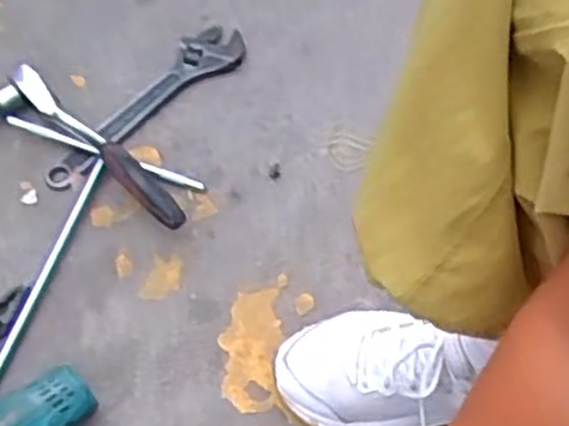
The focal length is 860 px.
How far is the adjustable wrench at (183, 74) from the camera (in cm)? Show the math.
Opposite edges: (45, 176), (242, 36)
Physical span across the line of sight ≈ 23.8 cm
Span in pixels = sqrt((242 - 45)^2 + (176 - 36)^2) = 242 px
Depth = focal length * physical span / span in pixels = 860 * 23.8 / 242 = 84.6 cm
